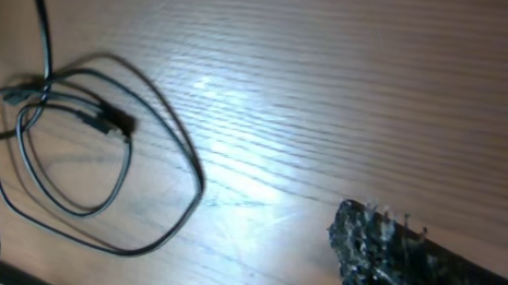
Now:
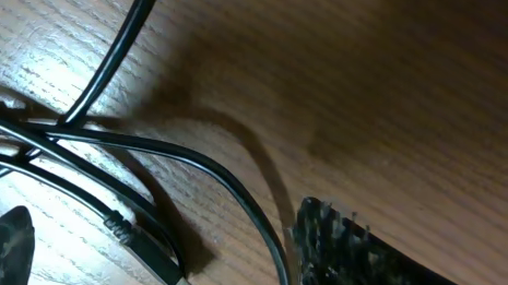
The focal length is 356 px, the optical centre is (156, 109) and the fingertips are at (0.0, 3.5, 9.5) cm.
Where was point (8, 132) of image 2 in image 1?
[27, 92]
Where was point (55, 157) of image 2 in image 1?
[51, 96]
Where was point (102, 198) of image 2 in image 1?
[75, 107]
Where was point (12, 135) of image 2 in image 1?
[29, 93]
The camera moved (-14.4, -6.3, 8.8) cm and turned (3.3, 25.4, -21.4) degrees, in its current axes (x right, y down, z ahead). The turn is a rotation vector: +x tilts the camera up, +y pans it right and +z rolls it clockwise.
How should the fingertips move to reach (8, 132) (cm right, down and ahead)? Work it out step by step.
Match in image 1: (27, 92)
Lens distortion: small
Without the rotation = (27, 92) rotated by (-3.3, -25.4, 21.4) degrees = (-179, 14)
Parallax in x = -179 - 8 = -187 px
Pixels from centre = -179 - 156 = -335 px
Depth = (focal length · move right - pixels from centre · move ahead) / parallax = (356 · (-14.4) - (-335) · 8.8) / (-187) = (-5126.4 - (-2948)) / (-187) = -2178.4 / (-187) = 11.6 cm
Right of the camera = (x - centre x) · depth / focal length = (8 - 156) · 11.6 / 356 = -4.8 cm
Down from the camera = (y - centre y) · depth / focal length = (132 - 109) · 11.6 / 356 = 0.7 cm
From the fingertips = (right, down, depth) - fingertips = (-4.8, 0.7, 11.6) - (0.0, 3.5, 9.5) = (-4.8, -2.8, 2.1) cm
Is that point where the fingertips would close? no
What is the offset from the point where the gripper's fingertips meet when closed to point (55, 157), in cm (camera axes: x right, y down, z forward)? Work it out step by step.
Match in image 1: (51, 96)
Lens distortion: small
Without the rotation = (51, 96) rotated by (-3.3, -25.4, 21.4) degrees = (-144, 33)
Parallax in x = -144 - 55 = -199 px
Pixels from centre = -144 - 156 = -300 px
Depth = (focal length · move right - pixels from centre · move ahead) / parallax = (356 · (-14.4) - (-300) · 8.8) / (-199) = (-5126.4 - (-2640)) / (-199) = -2486.4 / (-199) = 12.5 cm
Right of the camera = (x - centre x) · depth / focal length = (55 - 156) · 12.5 / 356 = -3.5 cm
Down from the camera = (y - centre y) · depth / focal length = (157 - 109) · 12.5 / 356 = 1.7 cm
From the fingertips = (right, down, depth) - fingertips = (-3.5, 1.7, 12.5) - (0.0, 3.5, 9.5) = (-3.5, -1.8, 3.0) cm
Is that point where the fingertips would close? no
